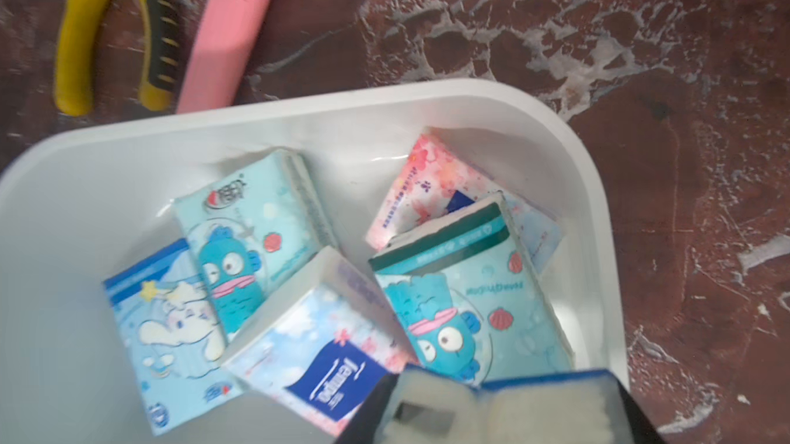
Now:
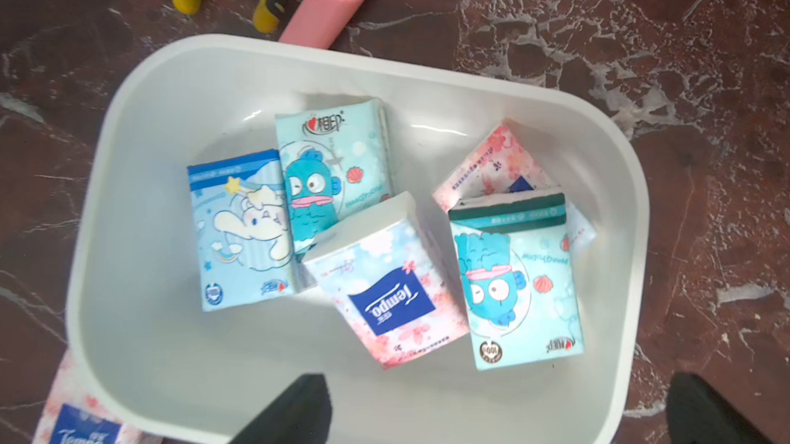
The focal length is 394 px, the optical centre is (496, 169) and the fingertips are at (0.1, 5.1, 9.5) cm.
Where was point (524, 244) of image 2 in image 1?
[463, 278]
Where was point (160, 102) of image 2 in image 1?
[41, 219]
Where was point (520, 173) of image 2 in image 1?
[455, 187]
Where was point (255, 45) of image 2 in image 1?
[127, 129]
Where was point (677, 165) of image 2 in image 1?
[652, 121]
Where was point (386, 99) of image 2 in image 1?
[295, 144]
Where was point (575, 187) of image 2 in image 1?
[528, 183]
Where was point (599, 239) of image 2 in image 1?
[569, 237]
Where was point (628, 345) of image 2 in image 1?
[619, 360]
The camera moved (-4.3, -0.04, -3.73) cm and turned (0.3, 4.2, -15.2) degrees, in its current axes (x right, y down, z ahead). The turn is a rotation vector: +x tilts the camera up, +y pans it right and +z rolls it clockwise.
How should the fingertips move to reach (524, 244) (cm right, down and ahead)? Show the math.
In image 1: (463, 278)
Lens distortion: small
With the camera's turn undone = (463, 278) rotated by (-0.3, -4.2, 15.2) degrees = (406, 265)
Disparity in x = 406 - 524 = -118 px
Pixels from centre = 406 - 496 = -90 px
Depth = (focal length × move right - pixels from centre × move ahead) / disparity = (394 × (-4.3) - (-90) × (-3.73)) / (-118) = (-1694.2 - 335.7) / (-118) = -2029.9 / (-118) = 17.2 cm
Right of the camera ≈ 1.2 cm
Down from the camera ≈ 3.0 cm
Offset = (right, down, depth) - fingertips = (1.2, 3.0, 17.2) - (0.1, 5.1, 9.5) = (1.1, -2.1, 7.7) cm
Would the fingertips close on that exact spot? no
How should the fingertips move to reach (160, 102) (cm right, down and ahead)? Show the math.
In image 1: (41, 219)
Lens distortion: small
With the camera's turn undone = (41, 219) rotated by (-0.3, -4.2, 15.2) degrees = (-30, 89)
Disparity in x = -30 - 160 = -190 px
Pixels from centre = -30 - 496 = -526 px
Depth = (focal length × move right - pixels from centre × move ahead) / disparity = (394 × (-4.3) - (-526) × (-3.73)) / (-190) = (-1694.2 - 1961.98) / (-190) = -3656.18 / (-190) = 19.2 cm
Right of the camera ≈ -16.4 cm
Down from the camera ≈ -3.1 cm
Offset = (right, down, depth) - fingertips = (-16.4, -3.1, 19.2) - (0.1, 5.1, 9.5) = (-16.5, -8.2, 9.7) cm
Would the fingertips close on that exact spot? no
